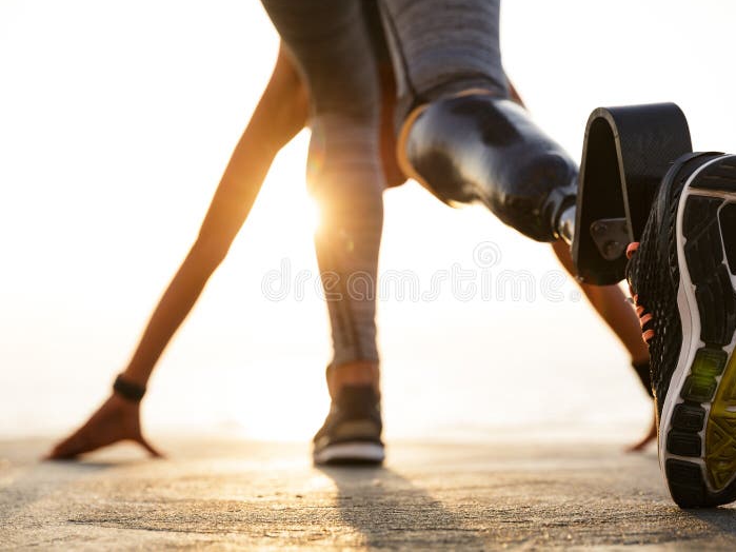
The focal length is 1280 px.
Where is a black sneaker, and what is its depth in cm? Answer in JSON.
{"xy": [716, 323], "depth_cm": 95.3}
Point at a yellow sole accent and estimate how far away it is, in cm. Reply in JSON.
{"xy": [733, 417], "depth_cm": 95.1}
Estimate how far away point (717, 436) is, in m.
0.956
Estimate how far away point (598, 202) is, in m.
1.103
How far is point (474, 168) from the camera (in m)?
1.227
